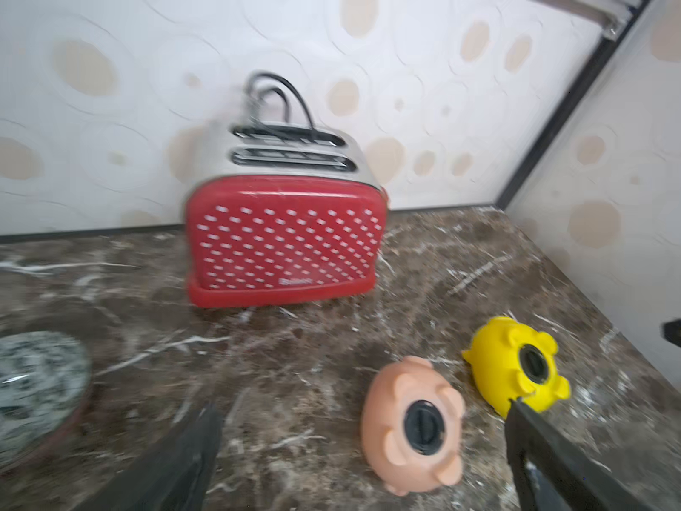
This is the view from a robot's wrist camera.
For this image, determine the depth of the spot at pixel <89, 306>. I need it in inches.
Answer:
15.5 in
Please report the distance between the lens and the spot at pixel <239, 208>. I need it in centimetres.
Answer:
31.5 cm
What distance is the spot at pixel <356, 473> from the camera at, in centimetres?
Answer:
32.0 cm
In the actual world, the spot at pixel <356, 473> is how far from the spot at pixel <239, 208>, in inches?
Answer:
11.9 in
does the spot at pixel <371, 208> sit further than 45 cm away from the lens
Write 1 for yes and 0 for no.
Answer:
0
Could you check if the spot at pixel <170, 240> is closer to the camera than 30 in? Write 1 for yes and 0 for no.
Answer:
1
